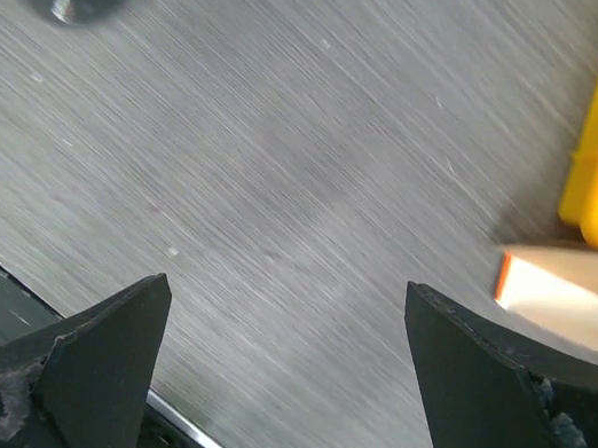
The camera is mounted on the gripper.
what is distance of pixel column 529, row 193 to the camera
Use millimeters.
355mm from the camera.

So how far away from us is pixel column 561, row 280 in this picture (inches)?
Maybe 13.9in.

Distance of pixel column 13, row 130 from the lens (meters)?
Pixel column 13, row 130 sits about 0.326m away.

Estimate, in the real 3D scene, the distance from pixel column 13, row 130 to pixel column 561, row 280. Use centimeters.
Roughly 43.3cm in a straight line.

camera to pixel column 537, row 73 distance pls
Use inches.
Somewhere near 13.5in.

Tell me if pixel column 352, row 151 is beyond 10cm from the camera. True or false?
True.

